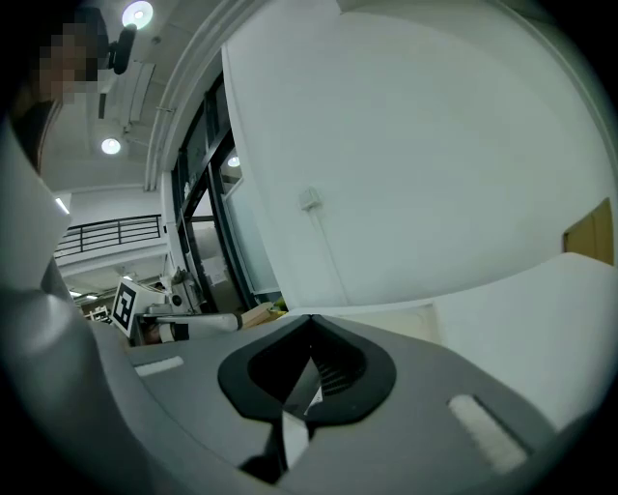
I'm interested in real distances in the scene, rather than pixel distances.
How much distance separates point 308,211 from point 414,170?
46.5 centimetres

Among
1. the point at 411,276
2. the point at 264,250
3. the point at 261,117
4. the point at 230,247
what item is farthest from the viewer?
the point at 230,247

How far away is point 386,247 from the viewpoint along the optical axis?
51.7 cm

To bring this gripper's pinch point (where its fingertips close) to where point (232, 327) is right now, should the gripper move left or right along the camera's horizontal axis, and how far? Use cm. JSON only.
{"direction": "left", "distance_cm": 7.7}

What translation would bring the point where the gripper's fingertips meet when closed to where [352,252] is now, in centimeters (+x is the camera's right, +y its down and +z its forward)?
(19.3, -2.1, 48.6)

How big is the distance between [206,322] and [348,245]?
552 millimetres

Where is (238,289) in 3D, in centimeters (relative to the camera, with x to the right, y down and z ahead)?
(-82.4, 52.1, 157.2)

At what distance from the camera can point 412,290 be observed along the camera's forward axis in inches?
18.94

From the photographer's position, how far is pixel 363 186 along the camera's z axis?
0.523 metres

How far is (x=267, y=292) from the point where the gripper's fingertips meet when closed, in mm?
1488

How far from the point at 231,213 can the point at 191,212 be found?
174.0cm

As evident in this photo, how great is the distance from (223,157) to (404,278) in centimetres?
226.5

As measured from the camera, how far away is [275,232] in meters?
0.790

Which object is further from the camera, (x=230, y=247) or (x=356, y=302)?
(x=230, y=247)

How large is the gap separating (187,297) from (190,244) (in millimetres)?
1064

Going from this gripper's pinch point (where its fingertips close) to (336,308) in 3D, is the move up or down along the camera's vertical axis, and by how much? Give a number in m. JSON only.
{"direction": "down", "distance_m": 0.217}

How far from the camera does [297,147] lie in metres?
0.638

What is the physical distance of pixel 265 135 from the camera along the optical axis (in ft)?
2.382

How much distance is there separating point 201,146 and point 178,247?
97.55 inches

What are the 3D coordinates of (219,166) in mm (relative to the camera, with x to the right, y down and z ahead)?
(-1235, -1091, 1704)

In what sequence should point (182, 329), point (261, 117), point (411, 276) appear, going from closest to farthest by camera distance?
1. point (182, 329)
2. point (411, 276)
3. point (261, 117)

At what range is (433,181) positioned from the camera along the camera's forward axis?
0.389 metres

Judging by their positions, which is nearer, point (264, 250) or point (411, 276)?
point (411, 276)

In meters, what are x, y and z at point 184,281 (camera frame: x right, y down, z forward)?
(-2.315, 0.689, 2.209)

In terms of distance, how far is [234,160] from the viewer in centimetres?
156.2

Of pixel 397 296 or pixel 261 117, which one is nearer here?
pixel 397 296

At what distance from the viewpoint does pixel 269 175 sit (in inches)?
29.53
